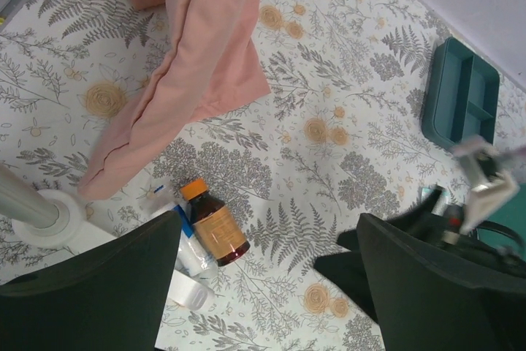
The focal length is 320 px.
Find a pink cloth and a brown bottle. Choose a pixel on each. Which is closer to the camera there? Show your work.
Pink cloth: pixel (207, 80), depth: about 22.4 cm
Brown bottle: pixel (220, 234), depth: about 34.6 cm
Depths: 22.4 < 34.6
Closer: pink cloth
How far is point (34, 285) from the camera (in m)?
0.065
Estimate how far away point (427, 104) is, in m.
0.564
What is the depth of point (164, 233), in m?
0.127
